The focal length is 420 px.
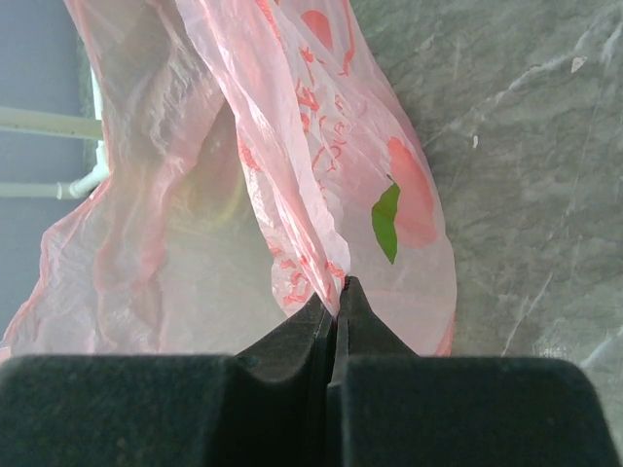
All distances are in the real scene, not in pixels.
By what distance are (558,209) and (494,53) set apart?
0.360 ft

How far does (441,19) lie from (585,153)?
13.9 cm

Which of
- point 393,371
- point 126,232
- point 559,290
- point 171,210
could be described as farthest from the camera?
point 171,210

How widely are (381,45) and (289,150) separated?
223mm

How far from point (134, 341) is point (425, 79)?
267mm

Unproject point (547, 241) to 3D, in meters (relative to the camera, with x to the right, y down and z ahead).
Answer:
(0.146, 0.005, 0.246)

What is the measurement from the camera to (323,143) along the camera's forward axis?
17.8 centimetres

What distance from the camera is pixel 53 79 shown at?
2.923 feet

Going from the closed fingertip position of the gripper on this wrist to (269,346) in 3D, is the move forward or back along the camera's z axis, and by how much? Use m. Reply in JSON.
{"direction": "back", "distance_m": 0.064}

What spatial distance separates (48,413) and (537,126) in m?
0.28

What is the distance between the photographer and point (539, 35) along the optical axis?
24.2 cm

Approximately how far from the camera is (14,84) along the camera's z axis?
0.85m

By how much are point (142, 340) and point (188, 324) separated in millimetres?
31

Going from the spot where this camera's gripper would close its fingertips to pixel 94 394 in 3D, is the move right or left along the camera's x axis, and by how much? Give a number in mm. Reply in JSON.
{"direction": "left", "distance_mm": 27}

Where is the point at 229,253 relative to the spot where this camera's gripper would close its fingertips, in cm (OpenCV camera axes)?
(-7.2, -0.3, 17.9)

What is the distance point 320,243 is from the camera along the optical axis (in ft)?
0.46

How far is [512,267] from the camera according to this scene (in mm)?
263

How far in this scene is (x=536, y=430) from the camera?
2.8cm

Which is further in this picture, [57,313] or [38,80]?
[38,80]

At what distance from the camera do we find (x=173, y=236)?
1.001 feet

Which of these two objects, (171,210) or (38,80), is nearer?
(171,210)

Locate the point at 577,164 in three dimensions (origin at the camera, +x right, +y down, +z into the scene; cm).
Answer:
(15.6, -4.0, 23.1)

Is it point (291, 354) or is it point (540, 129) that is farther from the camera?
point (540, 129)

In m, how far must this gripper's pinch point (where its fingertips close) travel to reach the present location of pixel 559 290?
0.17

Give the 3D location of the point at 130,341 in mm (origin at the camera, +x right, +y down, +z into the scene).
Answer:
(-111, 68, 276)

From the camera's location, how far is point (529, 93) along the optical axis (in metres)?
0.25

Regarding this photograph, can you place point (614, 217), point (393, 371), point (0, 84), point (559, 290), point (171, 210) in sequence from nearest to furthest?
1. point (393, 371)
2. point (614, 217)
3. point (559, 290)
4. point (171, 210)
5. point (0, 84)
